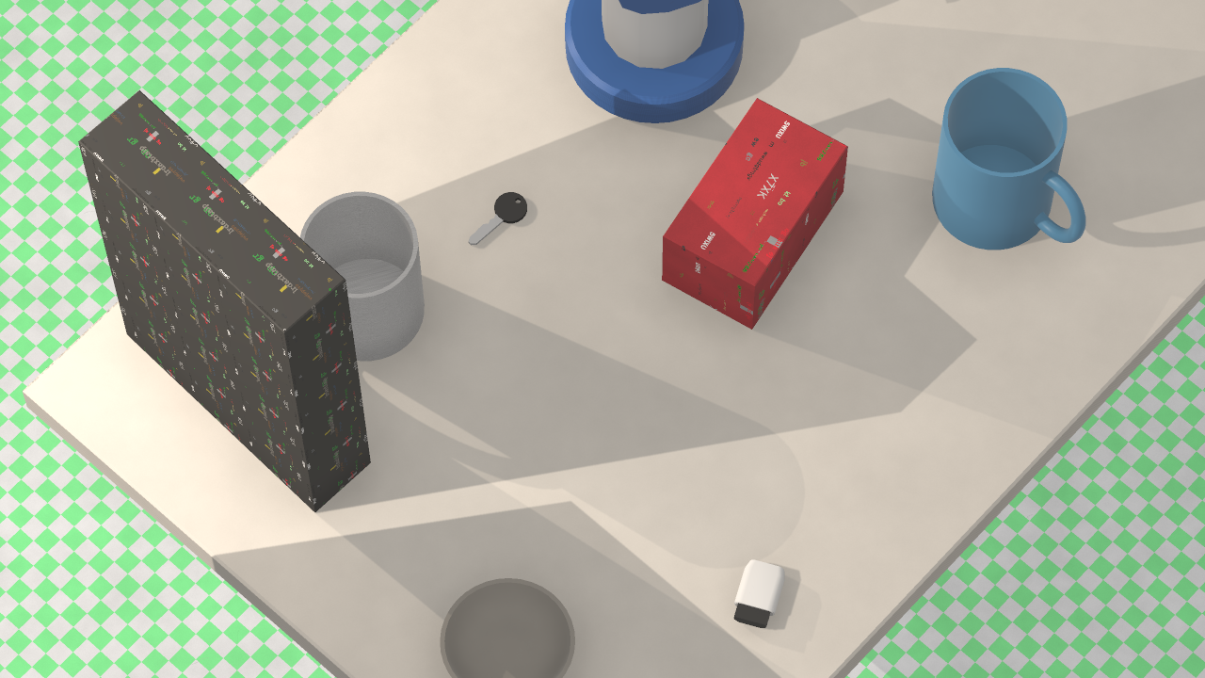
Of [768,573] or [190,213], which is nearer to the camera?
[190,213]

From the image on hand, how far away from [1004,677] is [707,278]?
827 mm

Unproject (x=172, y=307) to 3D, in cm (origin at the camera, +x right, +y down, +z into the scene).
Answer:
(-27.6, -2.0, 264.4)

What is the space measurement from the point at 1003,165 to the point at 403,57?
42.4 centimetres

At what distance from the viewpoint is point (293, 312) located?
248.7cm

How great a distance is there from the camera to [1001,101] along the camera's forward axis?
2.79 meters

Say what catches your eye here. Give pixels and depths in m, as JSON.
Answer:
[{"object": "key", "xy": [503, 214], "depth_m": 2.824}]

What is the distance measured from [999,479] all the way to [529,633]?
0.33 metres

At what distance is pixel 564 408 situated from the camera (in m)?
2.77

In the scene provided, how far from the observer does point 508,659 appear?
105.69 inches

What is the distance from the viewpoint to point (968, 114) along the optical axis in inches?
110.00

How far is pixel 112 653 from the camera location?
3484 mm

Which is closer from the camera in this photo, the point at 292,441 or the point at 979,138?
the point at 292,441

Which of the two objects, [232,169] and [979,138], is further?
[232,169]

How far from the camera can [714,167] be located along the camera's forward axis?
9.075 ft

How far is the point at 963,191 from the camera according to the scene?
108.52 inches

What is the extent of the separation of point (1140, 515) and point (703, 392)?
2.846 ft

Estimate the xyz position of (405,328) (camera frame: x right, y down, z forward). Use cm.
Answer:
(-13.2, -0.7, 276.1)
